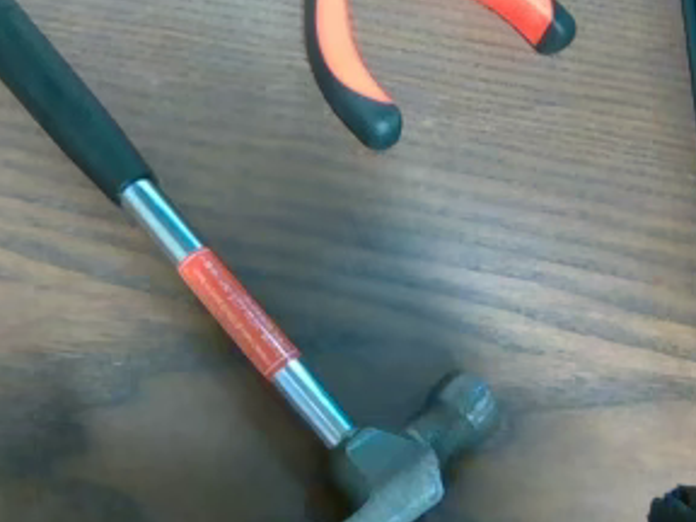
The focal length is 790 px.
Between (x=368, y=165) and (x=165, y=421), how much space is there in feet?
0.287

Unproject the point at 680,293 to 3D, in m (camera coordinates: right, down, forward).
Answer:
(0.087, 0.009, 0.217)

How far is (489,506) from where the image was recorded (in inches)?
7.26

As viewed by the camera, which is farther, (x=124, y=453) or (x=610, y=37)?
(x=610, y=37)

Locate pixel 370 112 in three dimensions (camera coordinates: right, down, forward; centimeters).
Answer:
(0.6, -4.0, 21.4)

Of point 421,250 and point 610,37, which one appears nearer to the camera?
point 421,250

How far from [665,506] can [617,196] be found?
0.143 meters

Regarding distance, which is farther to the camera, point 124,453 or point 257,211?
point 257,211

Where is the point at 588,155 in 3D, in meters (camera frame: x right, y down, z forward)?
(0.068, -0.030, 0.231)

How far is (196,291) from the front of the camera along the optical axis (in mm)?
185

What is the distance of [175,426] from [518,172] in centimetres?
11.6

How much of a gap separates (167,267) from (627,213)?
0.415ft

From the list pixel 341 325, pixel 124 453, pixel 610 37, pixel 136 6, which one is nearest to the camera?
pixel 124 453

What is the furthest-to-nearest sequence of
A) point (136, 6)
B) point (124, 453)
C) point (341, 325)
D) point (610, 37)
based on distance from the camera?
point (610, 37), point (136, 6), point (341, 325), point (124, 453)

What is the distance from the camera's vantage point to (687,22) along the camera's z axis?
258mm

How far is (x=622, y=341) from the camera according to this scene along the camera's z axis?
0.208 m

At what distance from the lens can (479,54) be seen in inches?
9.42

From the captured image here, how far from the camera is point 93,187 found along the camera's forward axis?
0.651 ft

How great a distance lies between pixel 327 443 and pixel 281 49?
0.116m

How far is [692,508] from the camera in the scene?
9.1 centimetres

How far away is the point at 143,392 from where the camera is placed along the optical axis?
18.0cm

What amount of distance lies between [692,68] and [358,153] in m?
0.112

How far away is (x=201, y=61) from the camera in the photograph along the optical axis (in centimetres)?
22.1
